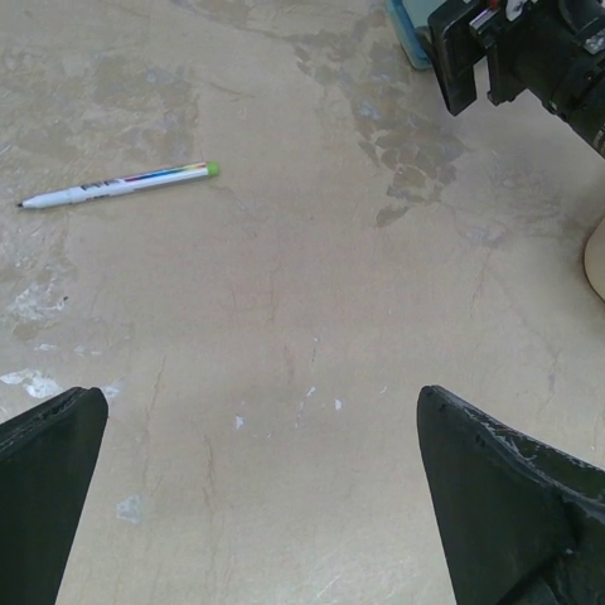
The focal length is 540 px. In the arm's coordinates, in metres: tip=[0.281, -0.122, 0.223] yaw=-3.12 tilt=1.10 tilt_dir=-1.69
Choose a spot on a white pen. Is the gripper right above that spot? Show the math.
White pen: pixel (87, 192)
Where the gripper would land: (181, 425)
Offset right in the picture: about -0.069 m
Offset up in the picture: about 0.146 m
Picture right, in the arm's axes = (cos(yaw), sin(yaw)) = (cos(-3.12), sin(-3.12)) = (-1.000, -0.022)
Picture up, in the arm's axes = (-sin(yaw), cos(yaw)) = (0.022, -1.000)
Move = offset right * picture right + offset up * picture up = -0.069 * (-1.000, -0.022) + 0.146 * (0.022, -1.000) = (0.072, -0.144) m
Goal = tip + move = (0.281, -0.122) + (0.072, -0.144) = (0.353, -0.266) m
Length of the move = sqrt(0.072^2 + (-0.144)^2) = 0.161 m
Lined up (within 0.02 m)? 0.161 >= 0.02, so no
